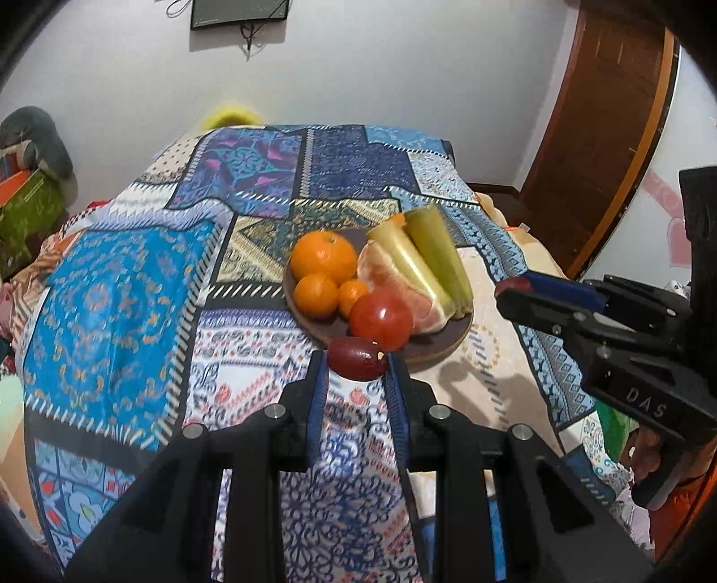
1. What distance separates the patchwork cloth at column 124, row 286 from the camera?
The patchwork cloth at column 124, row 286 sits about 19.6 centimetres away.
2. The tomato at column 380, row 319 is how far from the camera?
Somewhere near 19.7 centimetres.
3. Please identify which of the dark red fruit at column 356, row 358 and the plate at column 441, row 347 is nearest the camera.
The nearer one is the dark red fruit.
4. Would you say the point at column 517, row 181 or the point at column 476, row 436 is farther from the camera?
The point at column 517, row 181 is the more distant one.
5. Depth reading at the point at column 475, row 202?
Roughly 48.2 centimetres.
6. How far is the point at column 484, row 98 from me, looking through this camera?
I'd say 127.7 centimetres.
